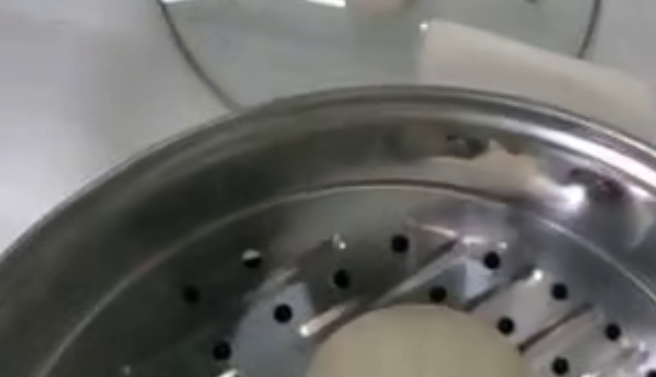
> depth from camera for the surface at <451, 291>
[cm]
26.1 centimetres
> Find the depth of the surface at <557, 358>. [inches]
10.1 inches
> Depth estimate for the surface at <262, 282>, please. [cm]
26.1 centimetres
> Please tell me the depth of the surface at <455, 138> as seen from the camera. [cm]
22.8 centimetres
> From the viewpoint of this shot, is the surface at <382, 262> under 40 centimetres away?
Yes
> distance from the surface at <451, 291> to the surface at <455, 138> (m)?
0.062 metres
